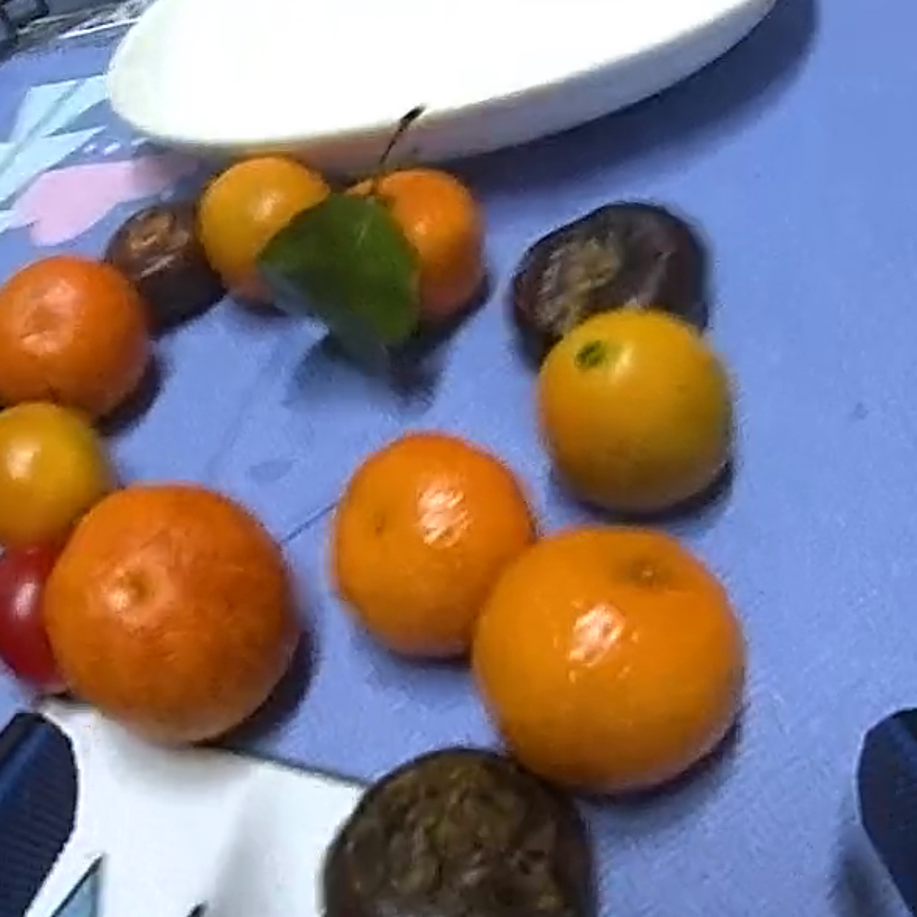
Question: For the log: distance between the green leaf at [338, 267] and the dark fruit at [460, 871]? (Unit: centimetres) Leave out the unit.
Answer: 12.2

Question: Would a ruler show the green leaf as wider than 2 cm? True or false?
Answer: True.

Question: i need the depth for the dark fruit at [460, 871]
(Unit: centimetres) Leave out the unit.
Answer: 12.3

